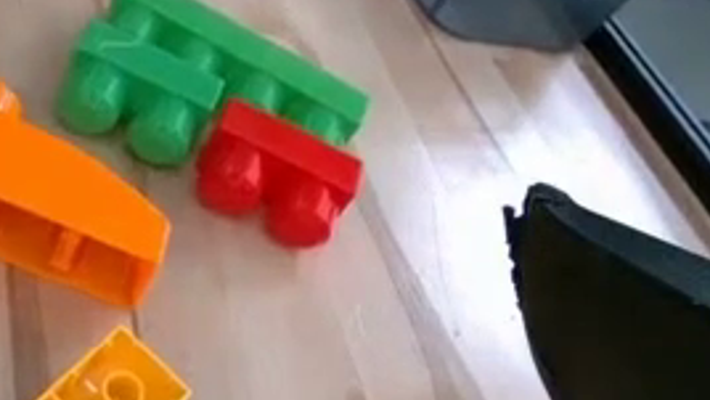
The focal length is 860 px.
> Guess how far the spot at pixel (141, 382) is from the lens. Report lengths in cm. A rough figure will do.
Approximately 27cm.
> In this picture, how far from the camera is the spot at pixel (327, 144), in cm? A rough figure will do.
Looks like 37cm.
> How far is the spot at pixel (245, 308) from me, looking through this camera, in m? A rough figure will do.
Close to 0.33m.
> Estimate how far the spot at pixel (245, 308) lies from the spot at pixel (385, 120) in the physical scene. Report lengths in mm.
Just about 157mm.
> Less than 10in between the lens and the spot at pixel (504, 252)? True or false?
False
